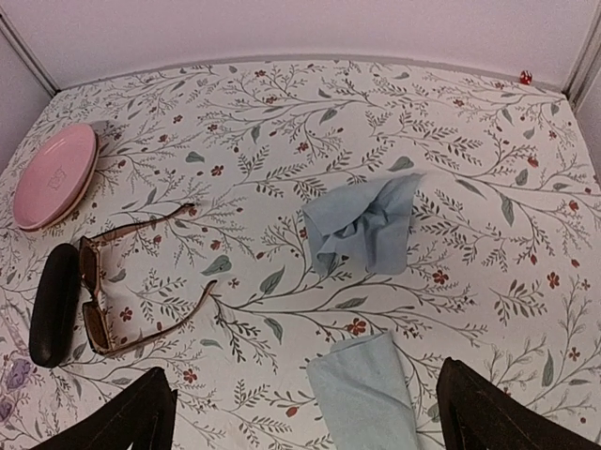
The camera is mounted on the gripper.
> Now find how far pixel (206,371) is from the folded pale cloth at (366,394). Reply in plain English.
~0.147m
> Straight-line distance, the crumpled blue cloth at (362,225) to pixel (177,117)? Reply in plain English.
It's about 0.331m.
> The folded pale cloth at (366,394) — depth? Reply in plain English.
Its depth is about 0.239m.
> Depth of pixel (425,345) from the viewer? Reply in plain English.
Estimated at 0.251m.
